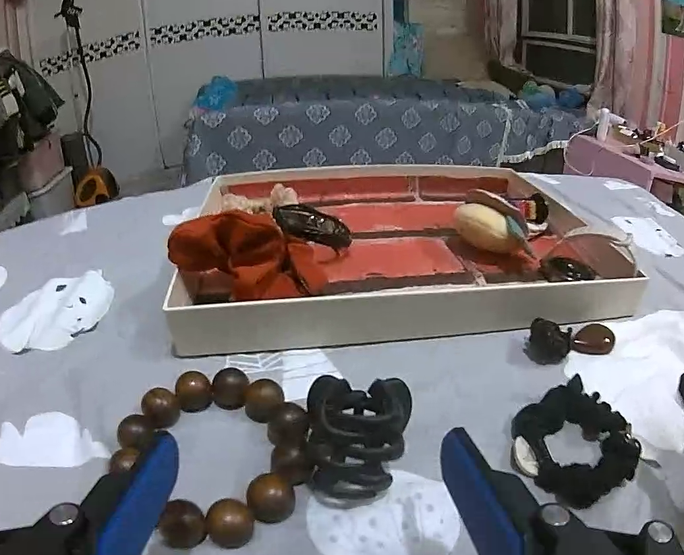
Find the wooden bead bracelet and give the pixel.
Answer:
[215,457]

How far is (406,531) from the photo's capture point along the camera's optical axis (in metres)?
0.133

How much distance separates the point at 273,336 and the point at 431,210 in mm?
242

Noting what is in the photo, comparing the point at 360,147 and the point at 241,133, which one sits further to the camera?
the point at 360,147

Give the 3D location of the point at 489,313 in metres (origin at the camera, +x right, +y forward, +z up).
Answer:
(0.088, 0.230, -0.019)

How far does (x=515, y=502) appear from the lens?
0.237 feet

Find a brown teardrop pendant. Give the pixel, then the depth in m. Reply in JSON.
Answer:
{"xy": [594, 342], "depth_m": 0.223}

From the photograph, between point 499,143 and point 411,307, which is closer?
point 411,307

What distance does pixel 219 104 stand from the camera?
2251 millimetres

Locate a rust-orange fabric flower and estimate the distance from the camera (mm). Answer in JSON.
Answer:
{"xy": [241, 253], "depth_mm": 232}

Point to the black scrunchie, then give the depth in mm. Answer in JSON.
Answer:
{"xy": [577, 450], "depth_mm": 162}

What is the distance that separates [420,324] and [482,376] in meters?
0.046

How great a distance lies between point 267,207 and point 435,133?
131.5 centimetres

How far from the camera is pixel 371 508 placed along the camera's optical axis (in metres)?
0.143

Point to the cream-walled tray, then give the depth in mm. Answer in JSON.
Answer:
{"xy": [399, 328], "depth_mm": 226}

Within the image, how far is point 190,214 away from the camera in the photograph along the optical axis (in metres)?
0.397

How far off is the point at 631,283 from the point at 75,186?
3284 millimetres

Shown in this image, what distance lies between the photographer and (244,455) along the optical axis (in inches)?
6.47

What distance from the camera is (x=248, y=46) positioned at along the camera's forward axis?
2.825m

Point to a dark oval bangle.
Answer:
(313, 223)

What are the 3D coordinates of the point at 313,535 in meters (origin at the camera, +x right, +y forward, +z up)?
(-0.009, 0.132, -0.098)

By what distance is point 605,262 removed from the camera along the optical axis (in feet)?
0.936

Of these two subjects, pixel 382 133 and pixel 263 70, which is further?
pixel 263 70
